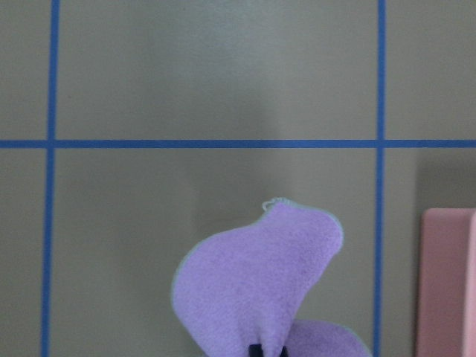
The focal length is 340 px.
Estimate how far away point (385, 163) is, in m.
0.423
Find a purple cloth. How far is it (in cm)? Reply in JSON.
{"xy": [242, 284], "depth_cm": 18.8}
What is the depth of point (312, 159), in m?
0.421
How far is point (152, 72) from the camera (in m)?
0.416
